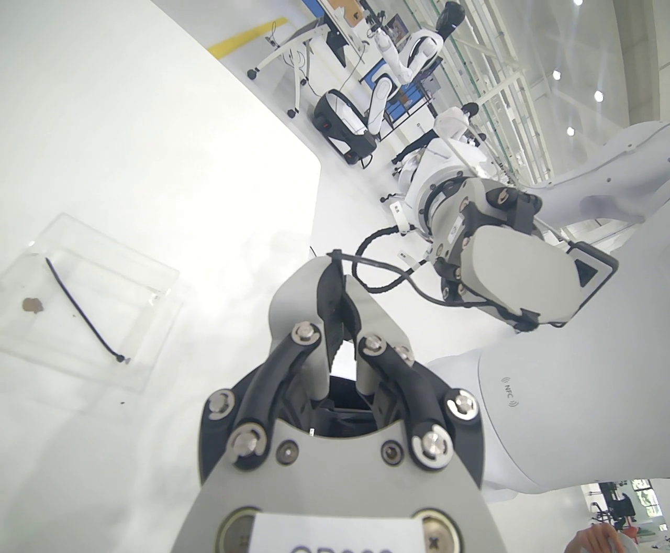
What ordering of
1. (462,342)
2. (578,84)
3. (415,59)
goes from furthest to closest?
1. (578,84)
2. (462,342)
3. (415,59)

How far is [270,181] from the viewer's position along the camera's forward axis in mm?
455

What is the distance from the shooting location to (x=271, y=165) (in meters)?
0.48

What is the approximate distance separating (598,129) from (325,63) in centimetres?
475.7

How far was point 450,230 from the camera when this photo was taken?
186 mm

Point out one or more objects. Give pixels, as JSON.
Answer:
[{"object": "zip tie", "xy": [377, 264]}, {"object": "clear tray", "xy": [133, 262]}]

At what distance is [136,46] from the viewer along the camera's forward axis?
0.34 m

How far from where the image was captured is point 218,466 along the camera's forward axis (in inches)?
2.20

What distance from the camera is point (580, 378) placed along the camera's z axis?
27.5 cm

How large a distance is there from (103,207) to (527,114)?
6907 mm

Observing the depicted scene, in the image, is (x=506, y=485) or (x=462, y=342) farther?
(x=462, y=342)

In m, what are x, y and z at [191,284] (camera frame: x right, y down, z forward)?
(-0.161, 0.008, 0.264)

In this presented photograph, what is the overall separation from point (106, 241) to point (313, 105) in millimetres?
3171

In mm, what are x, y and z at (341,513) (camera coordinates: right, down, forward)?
(0, 46, 46)

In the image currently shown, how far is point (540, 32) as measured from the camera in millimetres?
3795

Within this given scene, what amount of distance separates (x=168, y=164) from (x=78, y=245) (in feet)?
0.51

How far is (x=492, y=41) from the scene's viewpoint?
4238mm

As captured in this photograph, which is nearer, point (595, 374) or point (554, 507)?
point (595, 374)
